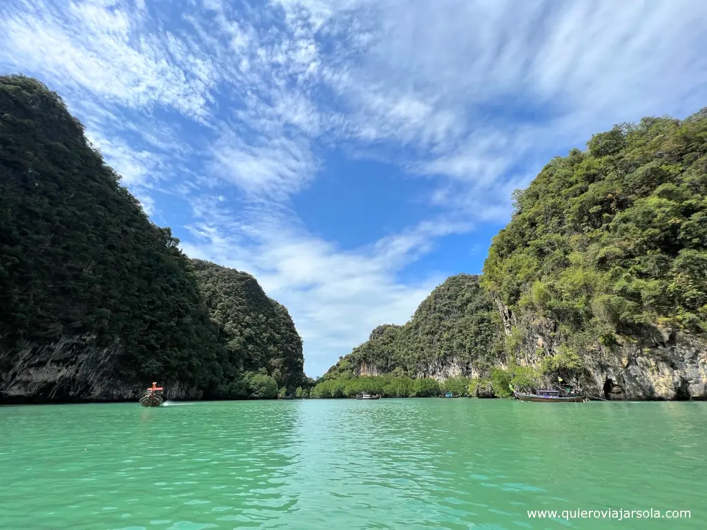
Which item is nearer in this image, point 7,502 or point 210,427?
point 7,502

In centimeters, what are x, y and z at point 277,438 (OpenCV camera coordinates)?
(-287, 653, 1388)

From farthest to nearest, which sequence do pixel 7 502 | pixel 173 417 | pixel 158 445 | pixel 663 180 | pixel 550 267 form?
pixel 550 267 → pixel 663 180 → pixel 173 417 → pixel 158 445 → pixel 7 502

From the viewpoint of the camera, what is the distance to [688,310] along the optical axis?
28.4 meters

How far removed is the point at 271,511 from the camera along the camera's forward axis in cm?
551

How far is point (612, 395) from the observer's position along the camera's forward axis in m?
36.2

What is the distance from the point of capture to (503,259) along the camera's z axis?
54.7 m

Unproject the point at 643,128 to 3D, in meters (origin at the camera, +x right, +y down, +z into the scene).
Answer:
(32.12, -15.16, 40.81)

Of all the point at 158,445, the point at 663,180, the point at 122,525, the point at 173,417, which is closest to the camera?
the point at 122,525

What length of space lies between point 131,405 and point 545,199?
2097 inches

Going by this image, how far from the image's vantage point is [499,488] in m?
6.53

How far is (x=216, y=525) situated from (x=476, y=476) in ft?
16.6

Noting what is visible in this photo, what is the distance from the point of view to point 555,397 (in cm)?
3462

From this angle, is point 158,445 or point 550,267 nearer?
point 158,445

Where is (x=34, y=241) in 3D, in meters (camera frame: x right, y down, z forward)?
(-31.46, -2.28, 36.34)

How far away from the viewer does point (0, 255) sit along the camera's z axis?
32938mm

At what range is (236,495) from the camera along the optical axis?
6293 millimetres

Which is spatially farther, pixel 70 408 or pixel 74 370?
pixel 74 370

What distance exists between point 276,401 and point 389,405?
938 inches

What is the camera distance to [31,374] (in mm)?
35531

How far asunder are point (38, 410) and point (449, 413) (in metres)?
29.6

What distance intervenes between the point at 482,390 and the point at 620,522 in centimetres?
6979

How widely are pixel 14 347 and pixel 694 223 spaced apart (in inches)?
2282
